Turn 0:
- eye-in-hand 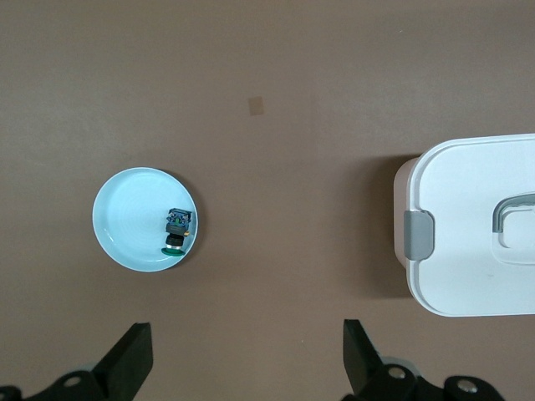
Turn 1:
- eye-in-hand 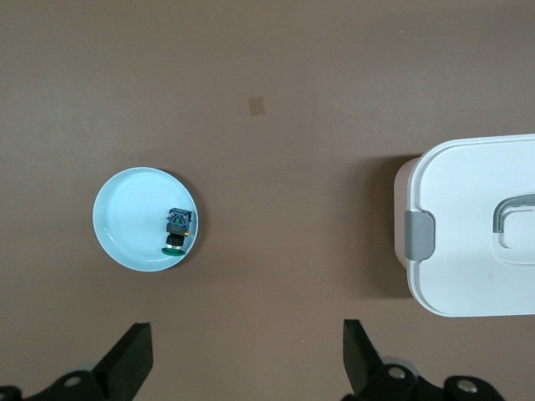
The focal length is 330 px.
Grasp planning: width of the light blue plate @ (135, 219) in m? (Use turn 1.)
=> Probably around 0.187 m.
